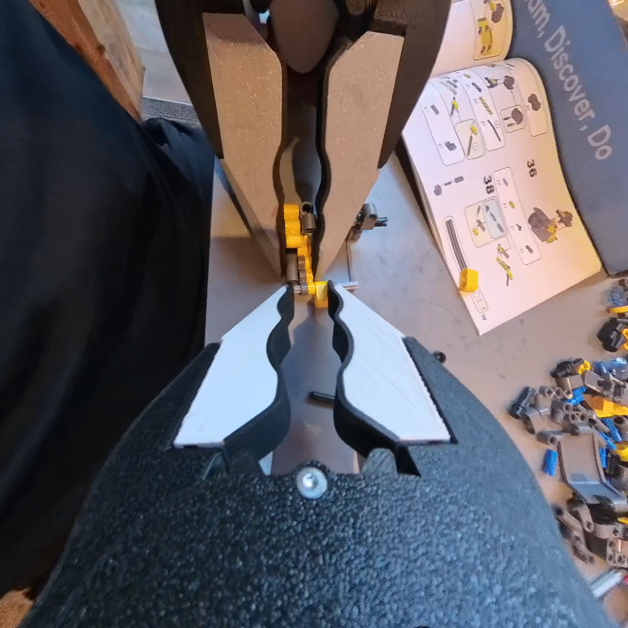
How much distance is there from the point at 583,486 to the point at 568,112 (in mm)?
257

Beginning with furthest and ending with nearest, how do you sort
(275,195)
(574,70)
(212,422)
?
(574,70)
(275,195)
(212,422)

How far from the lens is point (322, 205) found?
4.74 inches

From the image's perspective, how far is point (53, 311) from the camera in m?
0.103

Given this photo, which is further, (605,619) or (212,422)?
(212,422)

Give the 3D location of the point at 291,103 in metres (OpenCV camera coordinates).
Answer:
(-0.014, -0.136, 0.171)

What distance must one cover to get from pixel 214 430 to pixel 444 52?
0.895 feet

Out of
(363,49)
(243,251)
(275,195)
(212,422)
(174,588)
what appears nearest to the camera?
(174,588)

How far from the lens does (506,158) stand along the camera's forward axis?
0.189 metres

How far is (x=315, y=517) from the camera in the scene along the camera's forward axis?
0.047 metres

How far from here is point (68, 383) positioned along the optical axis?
11.3 cm

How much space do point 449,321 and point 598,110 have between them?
0.172 metres

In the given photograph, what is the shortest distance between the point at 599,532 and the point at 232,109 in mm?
314

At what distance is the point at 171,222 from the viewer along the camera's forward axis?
0.511 feet

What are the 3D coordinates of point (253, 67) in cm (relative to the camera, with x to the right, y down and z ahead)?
(-2.1, -8.5, 9.1)

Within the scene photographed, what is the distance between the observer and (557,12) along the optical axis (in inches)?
6.85

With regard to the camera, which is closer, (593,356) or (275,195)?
(275,195)

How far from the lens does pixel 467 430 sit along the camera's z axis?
0.215ft

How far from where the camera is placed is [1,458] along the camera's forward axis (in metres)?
0.101

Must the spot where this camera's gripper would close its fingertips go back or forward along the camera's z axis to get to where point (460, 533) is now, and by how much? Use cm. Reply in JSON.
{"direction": "back", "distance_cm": 10.8}

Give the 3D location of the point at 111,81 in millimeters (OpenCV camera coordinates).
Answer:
(-529, -606, 687)

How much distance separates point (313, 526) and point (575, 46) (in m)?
0.301

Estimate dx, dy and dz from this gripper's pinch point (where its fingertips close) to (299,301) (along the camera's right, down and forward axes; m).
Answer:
(-0.008, 0.006, 0.005)

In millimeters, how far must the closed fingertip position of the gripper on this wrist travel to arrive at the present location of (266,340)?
66

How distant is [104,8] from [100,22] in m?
0.052

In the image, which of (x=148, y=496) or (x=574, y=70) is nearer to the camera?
(x=148, y=496)

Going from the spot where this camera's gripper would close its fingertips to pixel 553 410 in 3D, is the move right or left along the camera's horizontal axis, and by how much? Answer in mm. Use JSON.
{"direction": "right", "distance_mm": 165}
